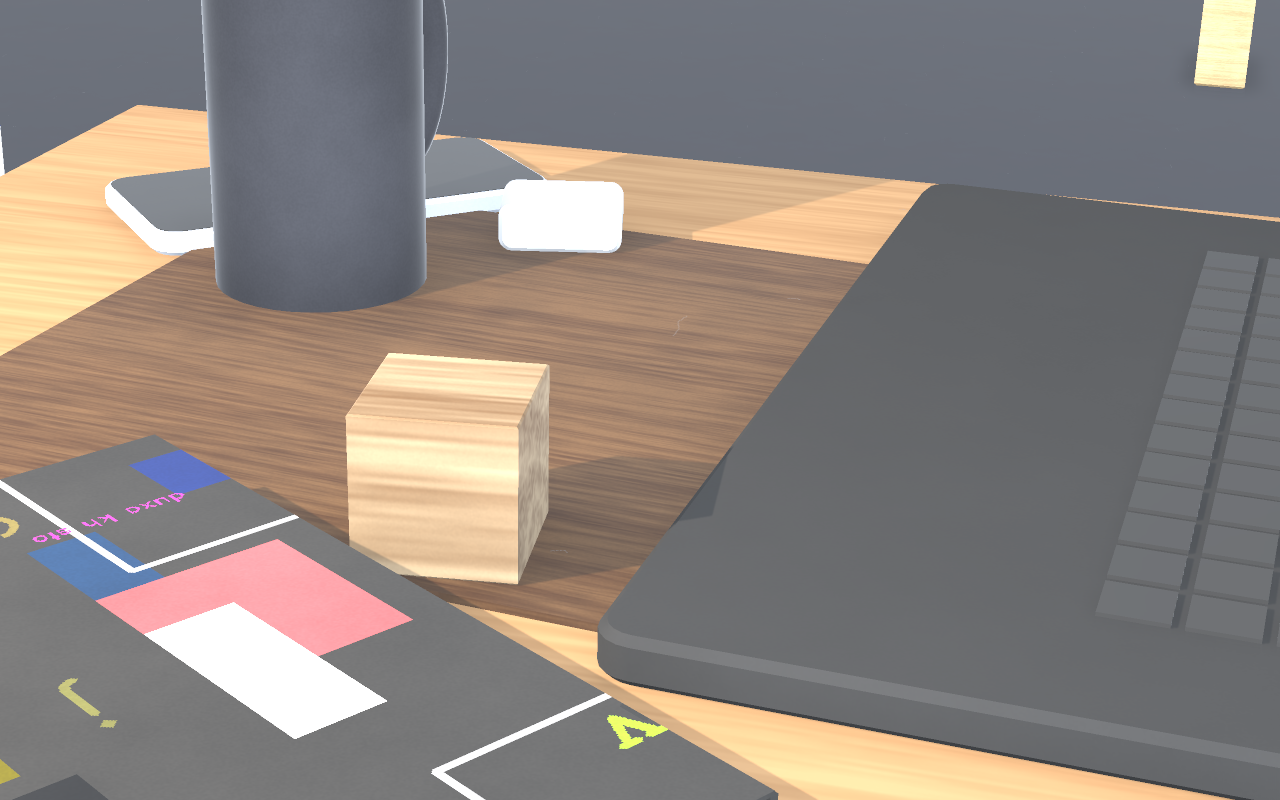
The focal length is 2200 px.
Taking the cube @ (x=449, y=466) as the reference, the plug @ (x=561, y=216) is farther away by 22.3 cm.
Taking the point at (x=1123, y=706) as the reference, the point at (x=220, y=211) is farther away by 22.9 cm.
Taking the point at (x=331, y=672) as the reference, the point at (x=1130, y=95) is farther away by 311.6 cm.
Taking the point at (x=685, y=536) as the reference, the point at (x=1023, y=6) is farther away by 363.5 cm.
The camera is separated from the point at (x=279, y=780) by 39.0 cm.
